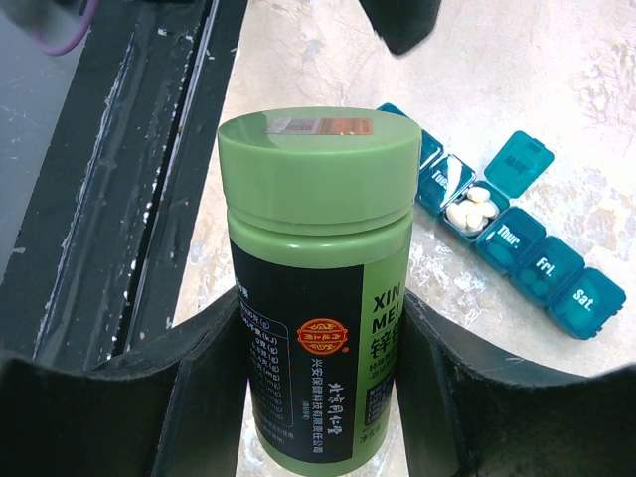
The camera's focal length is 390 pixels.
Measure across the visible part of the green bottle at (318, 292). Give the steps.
True size ≈ 4.5 cm
Edges: (238, 292), (404, 292)
Size in the image = 404 - 238 = 166 px
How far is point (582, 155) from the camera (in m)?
0.279
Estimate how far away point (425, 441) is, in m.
0.094
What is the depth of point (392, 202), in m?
0.088
